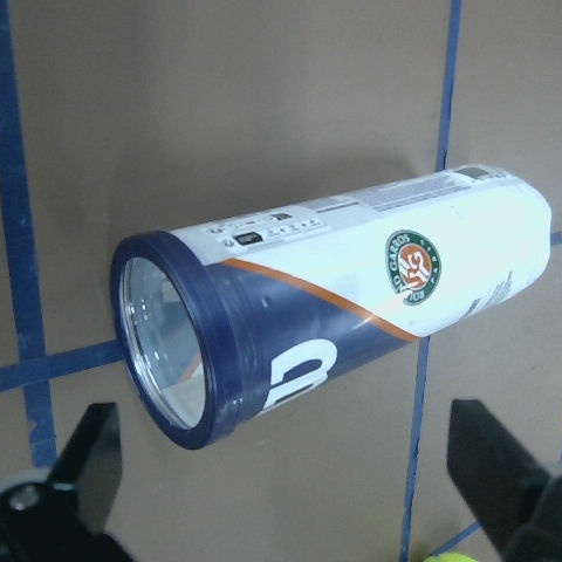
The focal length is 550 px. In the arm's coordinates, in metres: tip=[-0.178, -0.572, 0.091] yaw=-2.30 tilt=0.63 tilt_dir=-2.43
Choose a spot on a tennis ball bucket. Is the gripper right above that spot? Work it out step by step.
Tennis ball bucket: pixel (242, 310)
Going straight down, the gripper lands at: (247, 388)
Gap right in the image: about 0.003 m
Gap up in the image: about 0.024 m
Image right, in the arm's axes = (cos(yaw), sin(yaw)) = (cos(-2.30), sin(-2.30)) = (-0.666, -0.746)
Image up, in the arm's axes = (-sin(yaw), cos(yaw)) = (0.746, -0.666)
Move = gap right * image right + gap up * image up = 0.003 * (-0.666, -0.746) + 0.024 * (0.746, -0.666) = (0.016, -0.018) m
New position = tip + move = (-0.178, -0.572) + (0.016, -0.018) = (-0.162, -0.590) m
Distance to move = sqrt(0.016^2 + (-0.018)^2) = 0.024 m
Lined up (within 0.02 m)? 0.024 >= 0.02, so no
